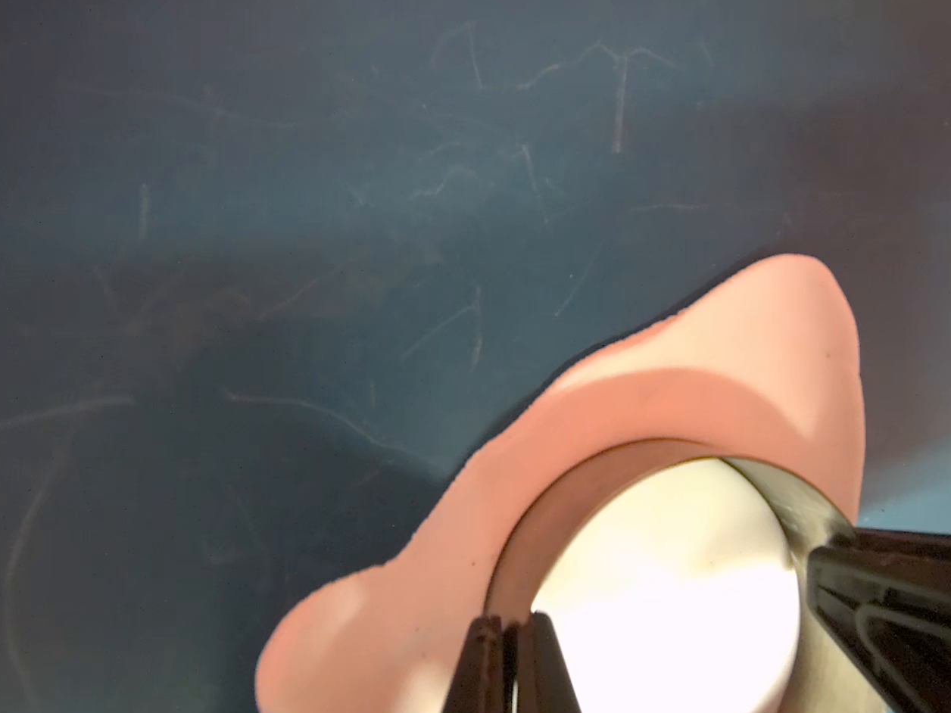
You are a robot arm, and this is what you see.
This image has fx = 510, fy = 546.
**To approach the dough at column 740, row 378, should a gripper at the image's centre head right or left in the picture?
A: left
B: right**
B

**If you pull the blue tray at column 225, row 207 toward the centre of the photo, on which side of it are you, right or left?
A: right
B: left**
A

